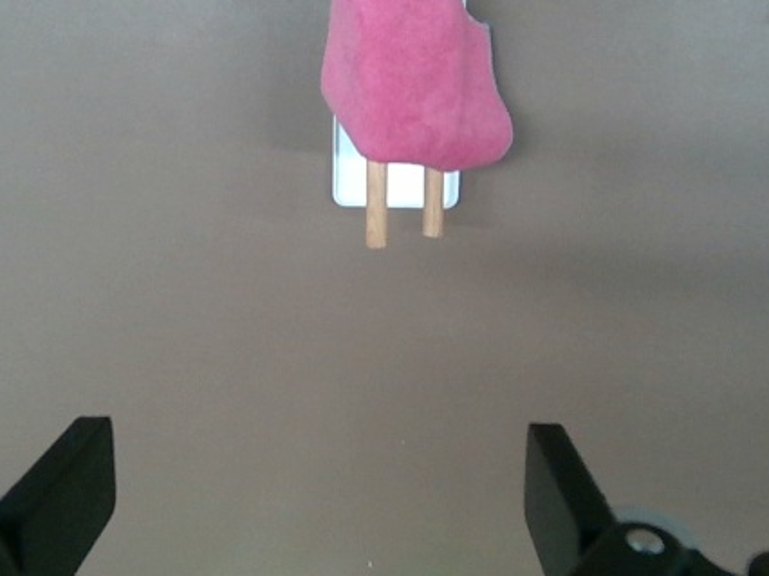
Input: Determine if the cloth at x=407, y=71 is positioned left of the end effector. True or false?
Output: false
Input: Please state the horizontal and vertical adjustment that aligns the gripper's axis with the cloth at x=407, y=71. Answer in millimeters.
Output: right 36, up 118
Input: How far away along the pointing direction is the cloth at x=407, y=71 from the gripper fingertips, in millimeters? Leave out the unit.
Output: 299
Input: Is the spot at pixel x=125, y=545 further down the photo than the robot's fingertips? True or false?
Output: true
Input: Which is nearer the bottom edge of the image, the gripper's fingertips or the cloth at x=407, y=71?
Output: the gripper's fingertips
